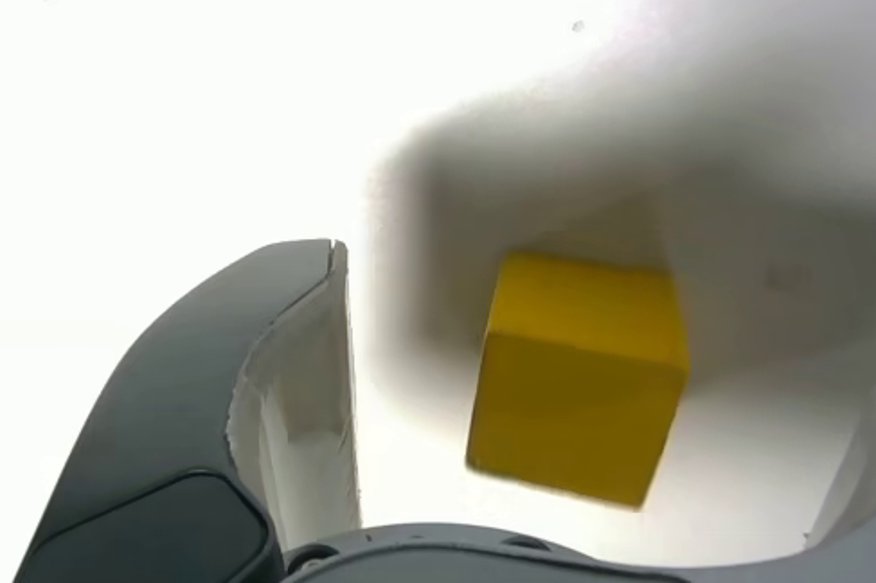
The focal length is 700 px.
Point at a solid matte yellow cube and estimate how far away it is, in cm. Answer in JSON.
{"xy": [587, 357], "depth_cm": 14.3}
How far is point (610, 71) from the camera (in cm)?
14.9
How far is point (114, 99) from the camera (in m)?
0.187
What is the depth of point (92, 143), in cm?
19.6
